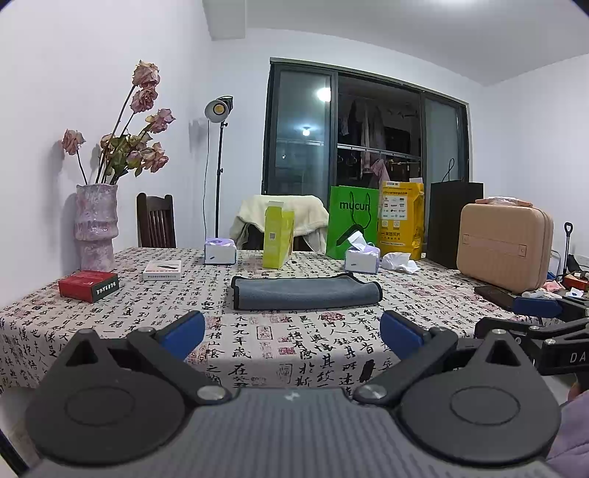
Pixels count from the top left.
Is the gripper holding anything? No, the gripper is open and empty.
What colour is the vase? The vase is a mottled pinkish-purple.
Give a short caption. Open gripper facing a cluttered table
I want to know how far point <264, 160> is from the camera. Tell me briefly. Approximately 2.34 m.
